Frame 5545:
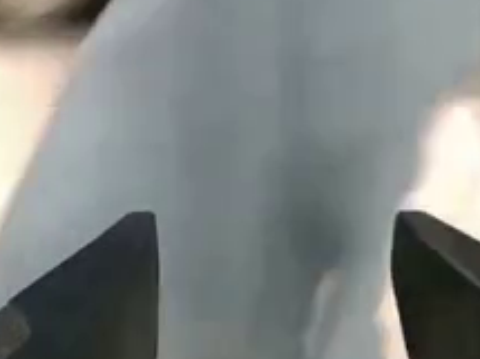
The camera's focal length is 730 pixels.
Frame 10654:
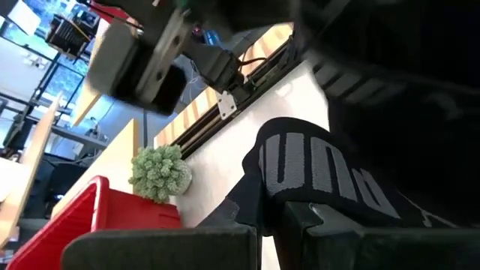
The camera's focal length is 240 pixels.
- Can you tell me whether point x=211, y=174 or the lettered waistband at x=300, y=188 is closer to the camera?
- The lettered waistband at x=300, y=188 sits closer.
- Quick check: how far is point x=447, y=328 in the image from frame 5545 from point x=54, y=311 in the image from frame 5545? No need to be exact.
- About 0.05 m.
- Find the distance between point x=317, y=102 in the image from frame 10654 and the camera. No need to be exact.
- Point x=317, y=102 in the image from frame 10654 sits about 0.48 m away.
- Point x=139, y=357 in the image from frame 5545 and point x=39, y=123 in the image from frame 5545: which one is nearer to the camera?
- Point x=139, y=357 in the image from frame 5545, by the look of it.
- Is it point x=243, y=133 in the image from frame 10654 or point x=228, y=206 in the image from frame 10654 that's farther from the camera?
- Point x=243, y=133 in the image from frame 10654 lies farther out.
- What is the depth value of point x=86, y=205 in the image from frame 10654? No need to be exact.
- That's 0.52 m.
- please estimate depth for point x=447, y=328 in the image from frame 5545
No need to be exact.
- It's about 0.09 m away.
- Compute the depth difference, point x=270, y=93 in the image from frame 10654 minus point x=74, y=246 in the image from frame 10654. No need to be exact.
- 0.54 m, approximately.
